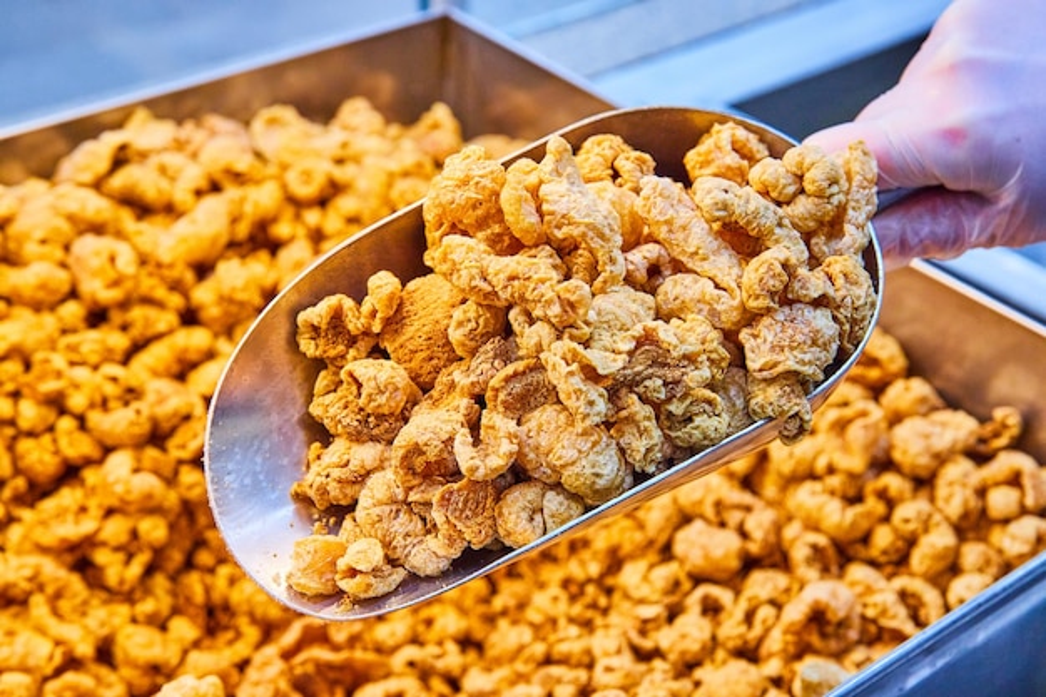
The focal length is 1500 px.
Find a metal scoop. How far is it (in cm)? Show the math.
Pixel: (284, 388)
Edges: (214, 498), (791, 142)
Size in pixels = √((791 − 214)² + (498 − 142)²) = 678 px
True size ≈ 21.0 cm
Depth = focal length × true size ÷ size in pixels = 1500 × 21.0 ÷ 678 = 46.5 cm
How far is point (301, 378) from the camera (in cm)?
47.6
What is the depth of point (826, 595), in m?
0.523
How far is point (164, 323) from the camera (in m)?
0.580
